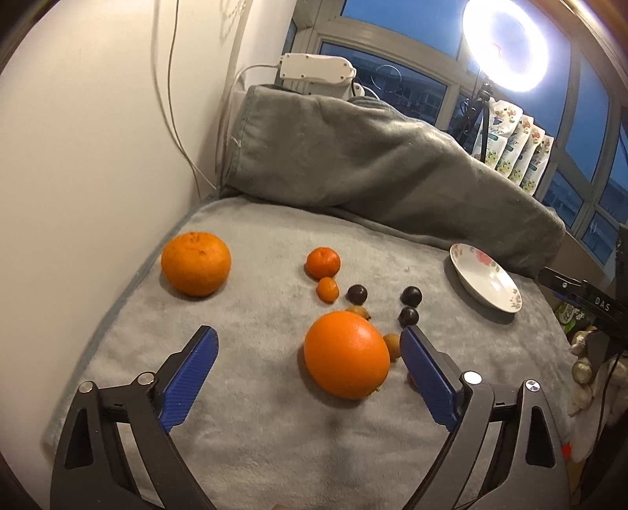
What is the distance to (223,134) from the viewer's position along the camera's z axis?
0.361 metres

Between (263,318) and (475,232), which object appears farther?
(475,232)

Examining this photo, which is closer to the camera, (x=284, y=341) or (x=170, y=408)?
(x=170, y=408)

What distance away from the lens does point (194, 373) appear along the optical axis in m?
0.081

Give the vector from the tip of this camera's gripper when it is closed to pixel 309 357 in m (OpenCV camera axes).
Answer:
(0.000, 0.039, 0.042)

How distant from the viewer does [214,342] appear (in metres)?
0.108

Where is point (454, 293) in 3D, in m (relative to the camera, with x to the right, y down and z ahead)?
(0.229, 0.052, 0.330)

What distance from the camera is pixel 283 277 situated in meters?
0.275

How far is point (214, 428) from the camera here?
13.1 cm

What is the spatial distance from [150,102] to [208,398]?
278 millimetres

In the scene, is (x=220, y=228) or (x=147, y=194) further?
(x=220, y=228)

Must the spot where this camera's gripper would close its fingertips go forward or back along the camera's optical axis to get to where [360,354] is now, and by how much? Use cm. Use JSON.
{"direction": "forward", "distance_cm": 2.4}

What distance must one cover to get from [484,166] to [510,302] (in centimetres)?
25.5

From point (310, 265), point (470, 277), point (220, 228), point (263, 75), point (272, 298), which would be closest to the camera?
point (272, 298)

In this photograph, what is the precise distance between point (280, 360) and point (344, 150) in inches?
12.28

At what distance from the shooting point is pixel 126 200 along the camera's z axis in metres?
0.187

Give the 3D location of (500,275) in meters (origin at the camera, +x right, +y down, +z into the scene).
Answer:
(0.384, 0.031, 0.374)

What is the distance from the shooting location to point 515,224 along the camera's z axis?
386mm

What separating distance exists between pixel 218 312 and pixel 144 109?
0.722 ft

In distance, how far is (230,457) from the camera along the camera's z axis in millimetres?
118

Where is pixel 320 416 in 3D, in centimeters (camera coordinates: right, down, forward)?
(0.9, 12.1, 15.9)

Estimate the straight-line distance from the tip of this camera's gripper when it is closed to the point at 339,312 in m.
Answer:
0.062

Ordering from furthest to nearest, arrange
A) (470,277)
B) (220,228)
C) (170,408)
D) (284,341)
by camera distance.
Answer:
(470,277), (220,228), (284,341), (170,408)

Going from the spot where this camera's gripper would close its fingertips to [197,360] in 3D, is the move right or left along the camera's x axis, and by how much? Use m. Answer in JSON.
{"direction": "left", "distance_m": 0.046}

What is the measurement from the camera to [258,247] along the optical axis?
0.307m

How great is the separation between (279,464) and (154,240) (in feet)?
0.925

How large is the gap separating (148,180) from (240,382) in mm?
231
